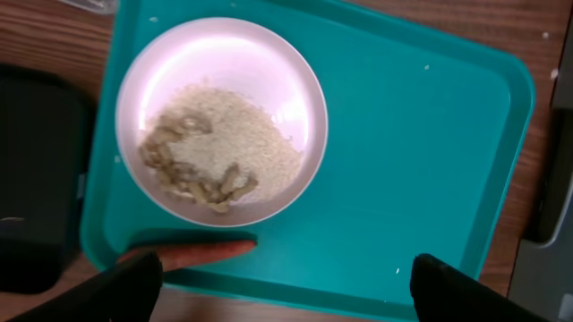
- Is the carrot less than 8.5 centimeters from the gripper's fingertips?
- Nope
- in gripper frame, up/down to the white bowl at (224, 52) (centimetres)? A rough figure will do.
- Up: 5 centimeters
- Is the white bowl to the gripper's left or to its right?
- Left
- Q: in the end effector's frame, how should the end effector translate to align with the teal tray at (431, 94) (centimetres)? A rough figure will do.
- Right: 15 centimeters, up: 0 centimeters
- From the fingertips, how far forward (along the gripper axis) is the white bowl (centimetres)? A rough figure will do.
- 21 centimeters
